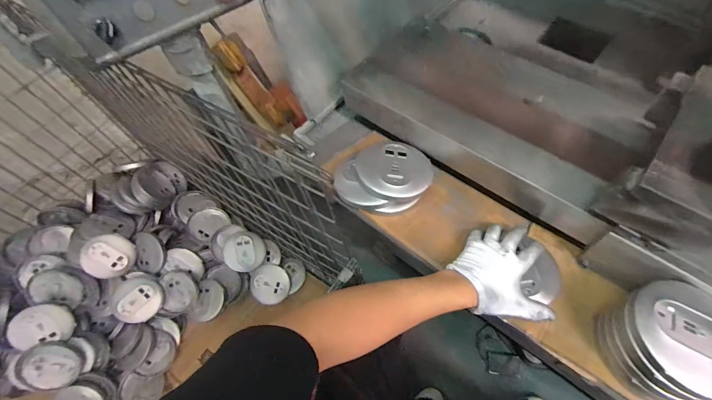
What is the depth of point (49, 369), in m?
0.886
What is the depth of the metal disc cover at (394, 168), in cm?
58.6
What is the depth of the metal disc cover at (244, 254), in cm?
114.2
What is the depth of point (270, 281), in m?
1.123
